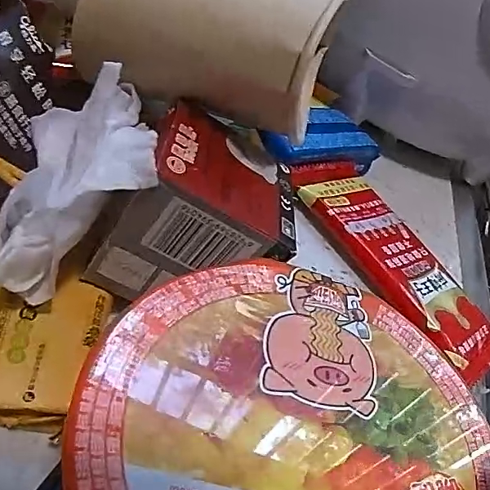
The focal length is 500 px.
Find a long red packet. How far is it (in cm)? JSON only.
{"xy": [361, 224], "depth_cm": 24.8}
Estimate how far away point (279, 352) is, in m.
0.107
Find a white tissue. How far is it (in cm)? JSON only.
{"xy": [93, 149], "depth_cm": 12.2}
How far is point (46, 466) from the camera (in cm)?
13.0
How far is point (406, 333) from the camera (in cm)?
12.6
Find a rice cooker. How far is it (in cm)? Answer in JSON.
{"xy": [469, 17], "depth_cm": 24.4}
